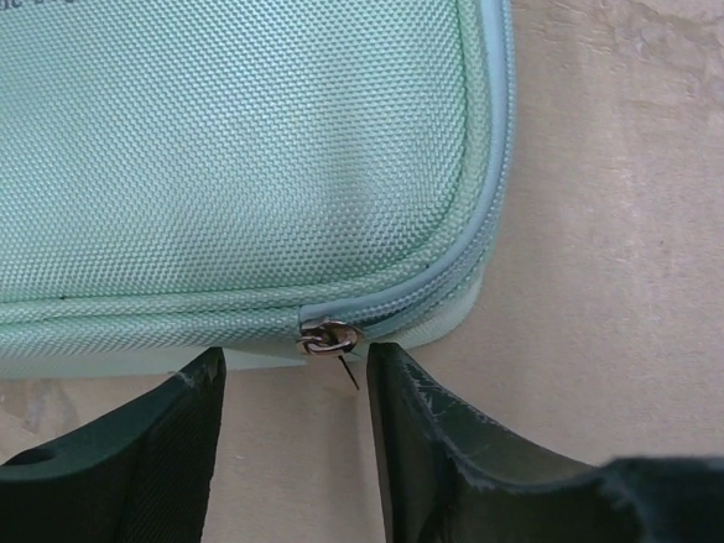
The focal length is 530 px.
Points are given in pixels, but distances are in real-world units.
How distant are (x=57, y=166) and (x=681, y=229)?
0.203 meters

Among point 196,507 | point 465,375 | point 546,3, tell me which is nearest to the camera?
point 196,507

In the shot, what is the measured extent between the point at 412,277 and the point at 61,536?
0.249 ft

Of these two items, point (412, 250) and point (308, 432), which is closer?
point (412, 250)

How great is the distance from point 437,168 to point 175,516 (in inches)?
3.33

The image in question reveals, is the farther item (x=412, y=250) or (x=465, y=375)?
(x=465, y=375)

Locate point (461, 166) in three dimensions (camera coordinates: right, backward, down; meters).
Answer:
(0.021, -0.112, -0.022)

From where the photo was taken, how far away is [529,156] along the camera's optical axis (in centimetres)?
21.1

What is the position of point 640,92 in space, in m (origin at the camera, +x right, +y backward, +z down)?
(0.107, -0.210, -0.069)

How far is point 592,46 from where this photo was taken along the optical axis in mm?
216

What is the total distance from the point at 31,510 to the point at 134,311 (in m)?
0.074

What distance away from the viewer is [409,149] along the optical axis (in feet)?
0.368

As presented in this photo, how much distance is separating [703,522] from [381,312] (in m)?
0.084

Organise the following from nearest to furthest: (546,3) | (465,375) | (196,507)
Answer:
(196,507), (465,375), (546,3)

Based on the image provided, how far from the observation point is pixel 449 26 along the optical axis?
11.7 cm

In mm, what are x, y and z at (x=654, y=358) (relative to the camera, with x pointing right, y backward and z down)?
(101, -189, 30)

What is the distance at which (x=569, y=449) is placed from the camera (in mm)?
187

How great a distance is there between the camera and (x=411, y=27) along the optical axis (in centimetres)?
11.7

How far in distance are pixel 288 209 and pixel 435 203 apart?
1.21 inches

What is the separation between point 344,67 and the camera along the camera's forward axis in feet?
0.383

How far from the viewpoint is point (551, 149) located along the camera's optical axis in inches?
8.28

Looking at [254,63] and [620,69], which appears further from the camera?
[620,69]

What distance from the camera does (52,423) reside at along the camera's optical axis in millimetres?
219
